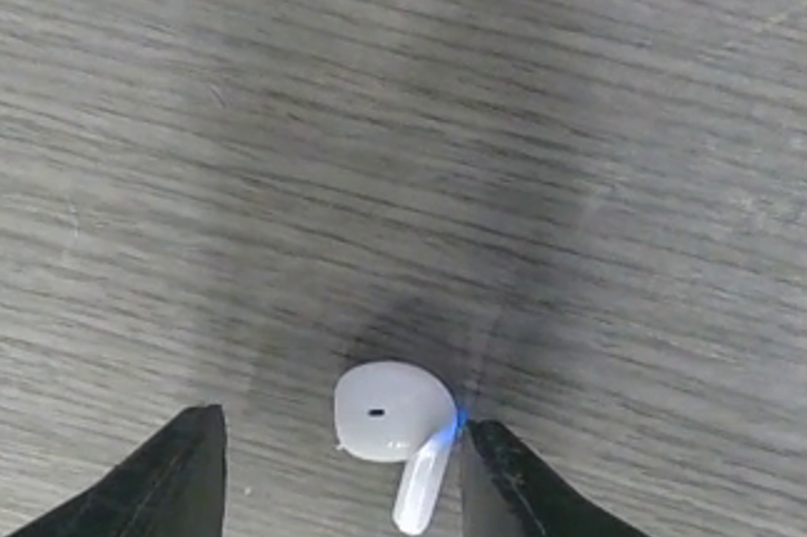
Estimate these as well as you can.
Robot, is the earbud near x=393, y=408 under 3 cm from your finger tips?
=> yes
